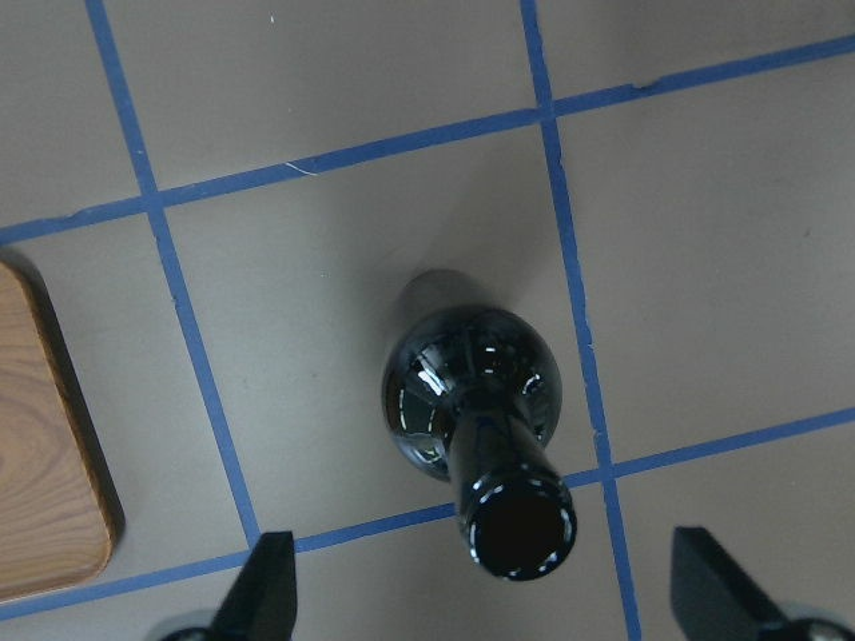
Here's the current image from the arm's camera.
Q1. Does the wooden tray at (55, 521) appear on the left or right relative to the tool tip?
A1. It's left for the wooden tray at (55, 521).

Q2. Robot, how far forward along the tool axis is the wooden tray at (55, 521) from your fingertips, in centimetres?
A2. Around 23.2 centimetres forward.

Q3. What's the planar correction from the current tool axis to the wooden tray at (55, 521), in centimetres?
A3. Move the gripper 25.7 centimetres left and 9.7 centimetres down.

